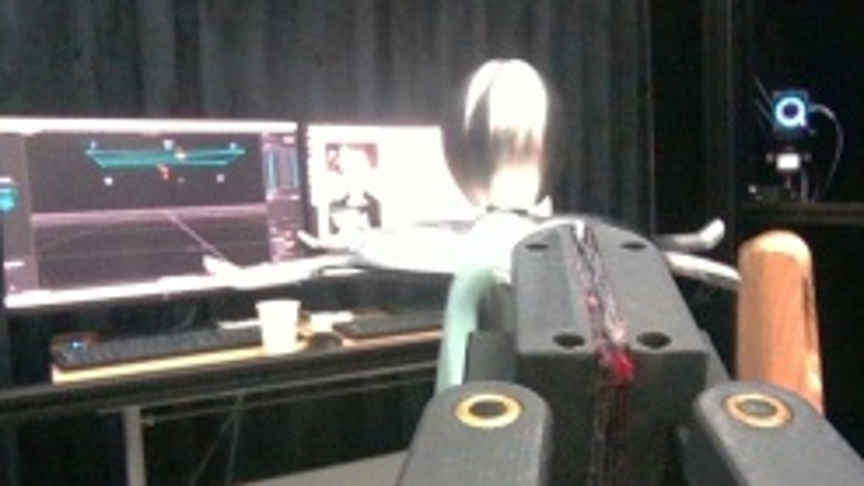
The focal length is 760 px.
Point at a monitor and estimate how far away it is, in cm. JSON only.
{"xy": [134, 197], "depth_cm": 147.7}
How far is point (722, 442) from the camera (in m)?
0.069
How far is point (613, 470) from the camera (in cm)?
8.3
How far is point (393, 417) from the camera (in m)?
2.111
